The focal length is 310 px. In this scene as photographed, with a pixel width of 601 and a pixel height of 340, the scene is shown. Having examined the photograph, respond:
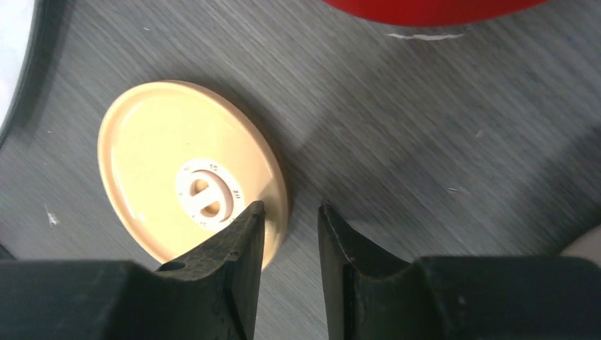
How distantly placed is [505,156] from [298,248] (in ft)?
0.343

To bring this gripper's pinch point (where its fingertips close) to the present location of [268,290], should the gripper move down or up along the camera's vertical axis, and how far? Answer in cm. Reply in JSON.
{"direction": "down", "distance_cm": 5.3}

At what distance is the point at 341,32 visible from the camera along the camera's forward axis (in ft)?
0.390

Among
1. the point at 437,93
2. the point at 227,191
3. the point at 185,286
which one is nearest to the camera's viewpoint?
the point at 185,286

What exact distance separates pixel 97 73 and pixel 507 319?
207 millimetres

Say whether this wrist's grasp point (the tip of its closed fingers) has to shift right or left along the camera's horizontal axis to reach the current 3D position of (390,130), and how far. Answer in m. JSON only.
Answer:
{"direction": "right", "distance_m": 0.042}

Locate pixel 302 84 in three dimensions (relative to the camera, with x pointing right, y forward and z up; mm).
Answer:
(3, 132, 38)

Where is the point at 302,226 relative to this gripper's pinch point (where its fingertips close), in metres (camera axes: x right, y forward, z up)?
(0.006, 0.011, -0.009)

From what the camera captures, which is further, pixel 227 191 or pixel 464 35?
pixel 227 191

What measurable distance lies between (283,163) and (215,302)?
99 millimetres

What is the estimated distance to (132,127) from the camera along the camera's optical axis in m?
0.160

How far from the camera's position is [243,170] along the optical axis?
0.483 ft

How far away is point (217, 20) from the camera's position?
13.5cm

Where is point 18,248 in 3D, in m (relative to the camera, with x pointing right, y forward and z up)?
(-0.265, 0.289, -0.072)

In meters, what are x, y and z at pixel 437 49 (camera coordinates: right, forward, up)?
(0.051, 0.110, 0.045)

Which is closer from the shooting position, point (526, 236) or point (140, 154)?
point (526, 236)

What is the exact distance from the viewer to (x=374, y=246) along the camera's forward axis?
92 millimetres

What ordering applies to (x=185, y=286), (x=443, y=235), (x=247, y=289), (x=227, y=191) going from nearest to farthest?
(x=185, y=286), (x=247, y=289), (x=443, y=235), (x=227, y=191)

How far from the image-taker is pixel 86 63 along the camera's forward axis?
0.172 m

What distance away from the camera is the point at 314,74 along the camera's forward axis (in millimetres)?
129

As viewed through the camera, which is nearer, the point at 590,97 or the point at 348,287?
the point at 348,287

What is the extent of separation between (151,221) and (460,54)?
0.177 meters

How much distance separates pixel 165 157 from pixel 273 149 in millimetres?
59

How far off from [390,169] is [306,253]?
0.066 meters

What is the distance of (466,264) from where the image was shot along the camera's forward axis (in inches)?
1.35

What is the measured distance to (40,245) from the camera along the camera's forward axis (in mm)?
272

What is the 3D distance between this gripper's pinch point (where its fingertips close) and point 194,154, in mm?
56
